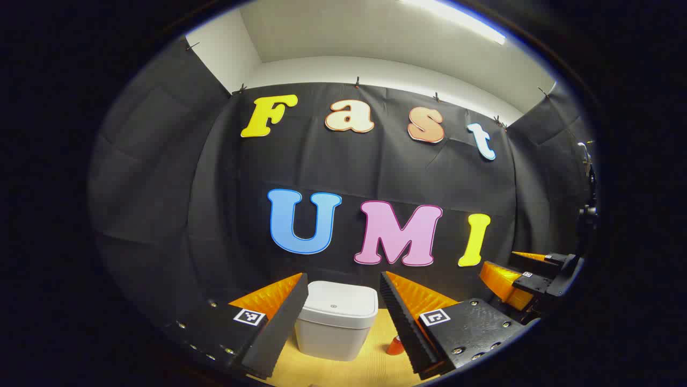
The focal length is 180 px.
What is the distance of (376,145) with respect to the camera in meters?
0.714

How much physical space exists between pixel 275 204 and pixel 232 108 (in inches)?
27.90

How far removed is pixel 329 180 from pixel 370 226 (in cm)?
27.2

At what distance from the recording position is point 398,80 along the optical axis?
78.1 cm

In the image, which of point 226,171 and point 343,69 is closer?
point 226,171

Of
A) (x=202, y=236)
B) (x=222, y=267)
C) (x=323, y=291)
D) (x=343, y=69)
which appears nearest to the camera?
(x=323, y=291)

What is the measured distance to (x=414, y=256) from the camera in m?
0.670

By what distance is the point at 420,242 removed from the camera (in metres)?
0.670

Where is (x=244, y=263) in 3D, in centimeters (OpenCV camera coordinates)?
(-51.4, 37.8, 72.4)

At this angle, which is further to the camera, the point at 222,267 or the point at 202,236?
the point at 222,267

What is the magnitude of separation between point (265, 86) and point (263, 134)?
1.396 feet

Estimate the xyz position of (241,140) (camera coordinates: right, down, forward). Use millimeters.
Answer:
(-527, -342, 727)

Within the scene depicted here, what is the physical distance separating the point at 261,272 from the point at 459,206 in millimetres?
1029

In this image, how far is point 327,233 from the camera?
2.291 ft

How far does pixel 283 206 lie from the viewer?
0.701 m

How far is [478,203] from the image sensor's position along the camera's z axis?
0.664 m

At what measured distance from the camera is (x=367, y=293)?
436 mm

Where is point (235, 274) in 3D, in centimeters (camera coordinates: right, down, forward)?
(-59.3, 47.2, 72.1)

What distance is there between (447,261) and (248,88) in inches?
64.99

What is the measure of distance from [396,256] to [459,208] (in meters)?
0.387

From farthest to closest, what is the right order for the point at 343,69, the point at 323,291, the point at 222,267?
the point at 343,69
the point at 222,267
the point at 323,291

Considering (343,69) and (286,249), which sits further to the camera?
(343,69)

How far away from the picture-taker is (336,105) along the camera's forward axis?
73.2 cm
